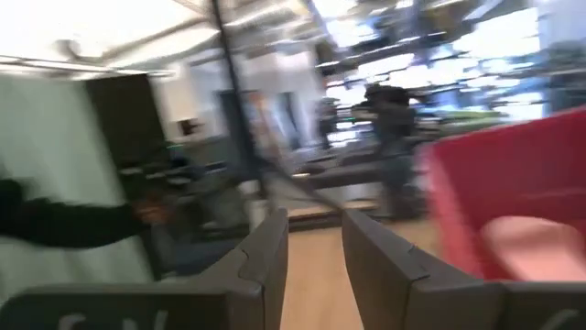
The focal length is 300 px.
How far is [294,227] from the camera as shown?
2.791 feet

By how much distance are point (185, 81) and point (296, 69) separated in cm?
195.8

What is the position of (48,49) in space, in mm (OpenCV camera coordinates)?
(-2856, -1394, 3478)

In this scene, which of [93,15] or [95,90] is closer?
[95,90]

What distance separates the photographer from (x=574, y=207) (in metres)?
0.538

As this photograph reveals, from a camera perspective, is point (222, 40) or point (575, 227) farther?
point (222, 40)

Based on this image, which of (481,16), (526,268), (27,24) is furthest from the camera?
(481,16)

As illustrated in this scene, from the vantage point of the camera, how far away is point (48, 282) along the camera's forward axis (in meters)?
1.696

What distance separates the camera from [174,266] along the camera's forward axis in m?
1.576

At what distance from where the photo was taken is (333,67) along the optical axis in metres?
5.311

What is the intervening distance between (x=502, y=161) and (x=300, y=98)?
5.059m

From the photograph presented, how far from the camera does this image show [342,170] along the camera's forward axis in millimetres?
1152

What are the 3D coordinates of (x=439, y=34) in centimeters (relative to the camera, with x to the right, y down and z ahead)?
(242.2, -216.1, 480.6)

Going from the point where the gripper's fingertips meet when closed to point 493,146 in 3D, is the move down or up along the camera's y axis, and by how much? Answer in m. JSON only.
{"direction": "up", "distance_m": 0.058}

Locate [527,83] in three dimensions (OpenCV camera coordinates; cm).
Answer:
(357.3, -125.1, 442.5)

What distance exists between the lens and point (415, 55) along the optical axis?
493.5cm

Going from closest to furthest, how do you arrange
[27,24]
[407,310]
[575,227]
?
[407,310] < [575,227] < [27,24]

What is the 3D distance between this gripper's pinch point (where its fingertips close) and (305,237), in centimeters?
70.7

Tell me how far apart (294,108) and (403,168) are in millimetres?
4882

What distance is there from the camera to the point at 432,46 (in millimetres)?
4857

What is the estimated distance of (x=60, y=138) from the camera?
6.257ft

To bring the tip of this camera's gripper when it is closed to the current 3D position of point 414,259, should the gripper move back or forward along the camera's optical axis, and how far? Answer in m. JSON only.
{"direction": "back", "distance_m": 0.042}

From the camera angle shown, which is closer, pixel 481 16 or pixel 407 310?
pixel 407 310

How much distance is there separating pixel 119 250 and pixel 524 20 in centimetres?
600.6

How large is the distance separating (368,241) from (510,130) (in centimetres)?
61.2

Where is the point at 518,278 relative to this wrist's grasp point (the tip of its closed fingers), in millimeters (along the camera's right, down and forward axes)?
(330, 147, 329)

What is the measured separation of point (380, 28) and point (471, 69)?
5.274 ft
